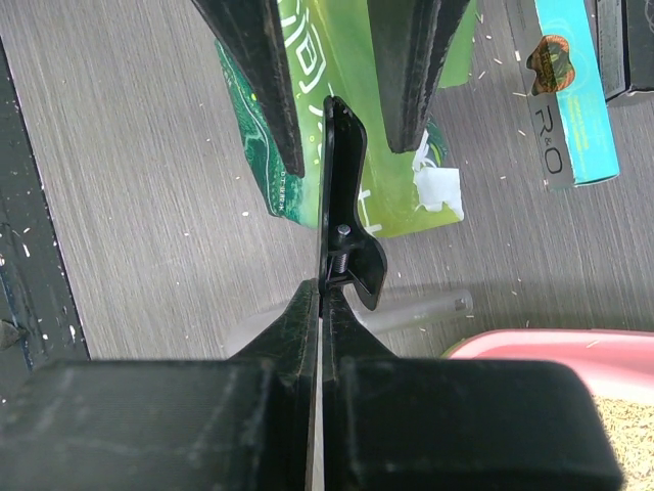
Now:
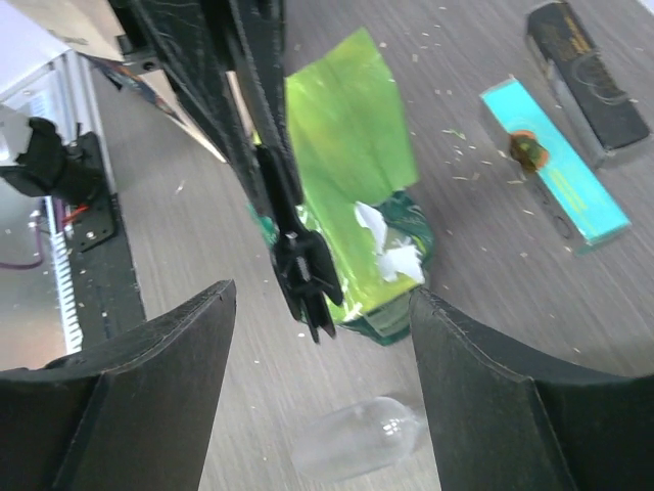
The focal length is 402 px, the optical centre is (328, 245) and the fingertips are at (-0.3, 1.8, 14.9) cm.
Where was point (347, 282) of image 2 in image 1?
[368, 195]
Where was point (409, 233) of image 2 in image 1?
[429, 141]
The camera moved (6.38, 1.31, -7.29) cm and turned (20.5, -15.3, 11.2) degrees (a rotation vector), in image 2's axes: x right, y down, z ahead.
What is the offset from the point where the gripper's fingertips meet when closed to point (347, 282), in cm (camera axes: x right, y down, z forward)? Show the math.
Same point in image 1: (368, 195)
Lens distortion: small
Without the rotation = (368, 195) rotated by (-20.5, 15.3, -11.2) degrees = (488, 323)
Shift in x = 488 − 347 = 141 px
Pixels from centre = 488 − 328 = 160 px
Depth = (focal length × move right − pixels from centre × move ahead) / shift = (402 × 6.38 − 160 × (-7.29)) / 141 = (2564.76 − (-1166.4)) / 141 = 3731.16 / 141 = 26.5 cm
Right of the camera = (x − centre x) × depth / focal length = (347 − 328) × 26.5 / 402 = 1.3 cm
Down from the camera = (y − centre y) × depth / focal length = (282 − 245) × 26.5 / 402 = 2.4 cm
From the fingertips = (right, down, depth) − fingertips = (1.3, 2.4, 26.5) − (-0.3, 1.8, 14.9) = (1.6, 0.6, 11.6) cm
Is that point where the fingertips would close? no
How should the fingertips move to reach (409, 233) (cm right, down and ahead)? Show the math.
Same point in image 1: (429, 141)
Lens distortion: small
Without the rotation = (429, 141) rotated by (-20.5, 15.3, -11.2) degrees = (538, 254)
Shift in x = 538 − 409 = 129 px
Pixels from centre = 538 − 328 = 210 px
Depth = (focal length × move right − pixels from centre × move ahead) / shift = (402 × 6.38 − 210 × (-7.29)) / 129 = (2564.76 − (-1530.9)) / 129 = 4095.66 / 129 = 31.7 cm
Right of the camera = (x − centre x) × depth / focal length = (409 − 328) × 31.7 / 402 = 6.4 cm
Down from the camera = (y − centre y) × depth / focal length = (233 − 245) × 31.7 / 402 = -0.9 cm
From the fingertips = (right, down, depth) − fingertips = (6.4, -0.9, 31.7) − (-0.3, 1.8, 14.9) = (6.7, -2.7, 16.8) cm
Is that point where the fingertips would close? no
